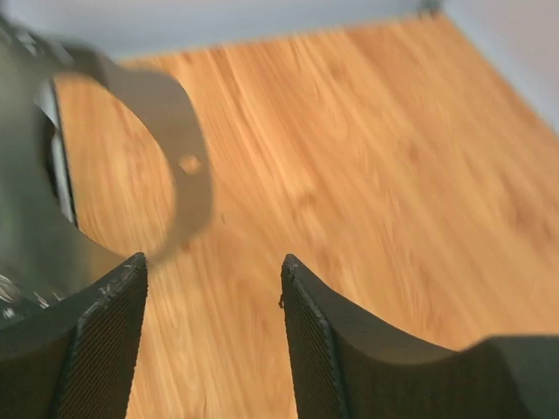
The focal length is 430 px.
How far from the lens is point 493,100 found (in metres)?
0.733

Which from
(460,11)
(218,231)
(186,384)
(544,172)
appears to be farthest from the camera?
(460,11)

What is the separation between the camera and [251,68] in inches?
26.98

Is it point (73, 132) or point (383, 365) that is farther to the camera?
point (73, 132)

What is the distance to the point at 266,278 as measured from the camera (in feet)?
1.627

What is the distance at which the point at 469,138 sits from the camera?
0.675m

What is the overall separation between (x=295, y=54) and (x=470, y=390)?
733 mm

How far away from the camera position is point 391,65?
2.433ft

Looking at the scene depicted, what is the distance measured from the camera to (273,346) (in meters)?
0.456

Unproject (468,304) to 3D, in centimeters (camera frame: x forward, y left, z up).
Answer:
(52.2, -21.5, -10.9)

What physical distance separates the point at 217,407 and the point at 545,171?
1.840 ft

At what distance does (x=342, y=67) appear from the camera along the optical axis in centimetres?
72.1

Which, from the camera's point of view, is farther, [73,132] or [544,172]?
[544,172]

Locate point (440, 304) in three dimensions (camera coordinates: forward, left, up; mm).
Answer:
(517, -182, -108)

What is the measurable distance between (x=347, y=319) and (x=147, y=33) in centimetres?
72.7

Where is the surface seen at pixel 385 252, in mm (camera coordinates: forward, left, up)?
(542, -126, -52)

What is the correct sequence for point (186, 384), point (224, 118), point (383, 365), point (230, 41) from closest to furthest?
point (383, 365) < point (186, 384) < point (224, 118) < point (230, 41)

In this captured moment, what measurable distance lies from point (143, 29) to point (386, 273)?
538mm

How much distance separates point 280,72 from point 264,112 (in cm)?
9.6

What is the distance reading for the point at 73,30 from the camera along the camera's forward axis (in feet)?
2.116

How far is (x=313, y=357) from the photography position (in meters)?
0.089

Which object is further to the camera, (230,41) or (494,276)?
(230,41)

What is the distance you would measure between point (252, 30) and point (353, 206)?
409 mm
